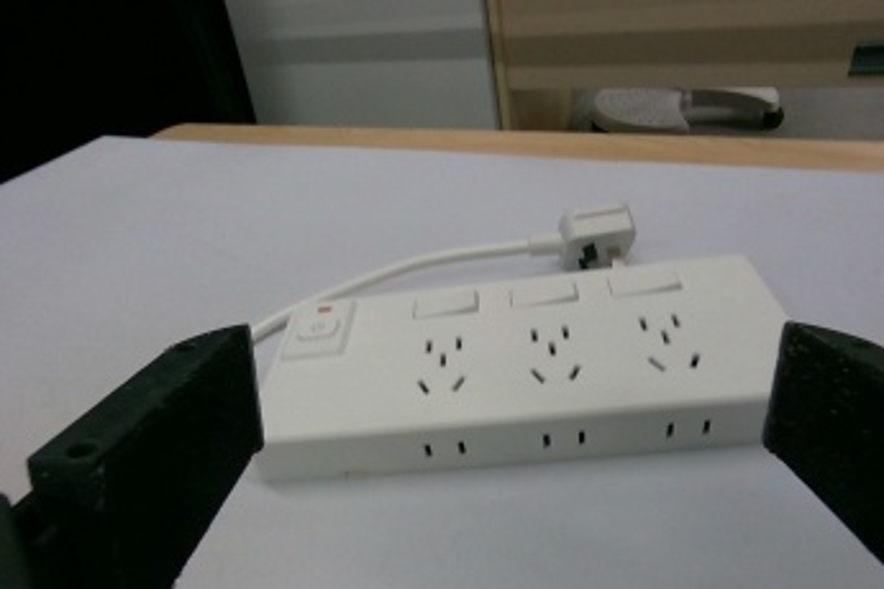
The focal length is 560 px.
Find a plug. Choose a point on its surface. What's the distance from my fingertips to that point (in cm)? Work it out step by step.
Where the fingertips would meet: at (506, 339), depth ≈ 11.2 cm
Plug: at (598, 231), depth ≈ 27.3 cm
Forward = object depth − fingertip depth = 27.3 − 11.2 = 16.1 cm
Right of the fingertips ≈ 5.7 cm
Down from the fingertips ≈ -4.3 cm
Straight-line distance = √(forward² + right² + down²) = √(16.1² + 5.7² + (-4.3)²) = 17.6 cm
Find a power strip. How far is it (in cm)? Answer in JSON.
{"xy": [608, 362], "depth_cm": 21.0}
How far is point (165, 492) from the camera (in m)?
0.069
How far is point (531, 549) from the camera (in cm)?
18.2
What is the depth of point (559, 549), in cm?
18.1
